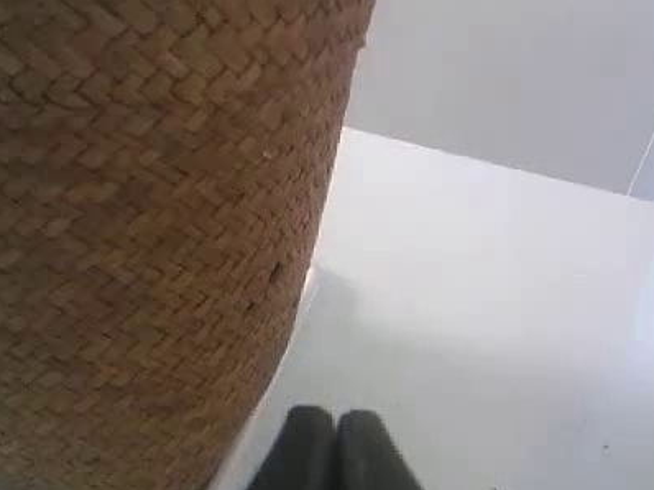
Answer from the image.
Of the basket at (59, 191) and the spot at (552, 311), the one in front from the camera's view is the basket at (59, 191).
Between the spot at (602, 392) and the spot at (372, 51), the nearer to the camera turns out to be the spot at (602, 392).
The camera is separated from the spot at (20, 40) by 7 in.
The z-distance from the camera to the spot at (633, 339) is 21 in.
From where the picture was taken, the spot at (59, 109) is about 8 in away.
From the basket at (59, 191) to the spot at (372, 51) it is 38 in.
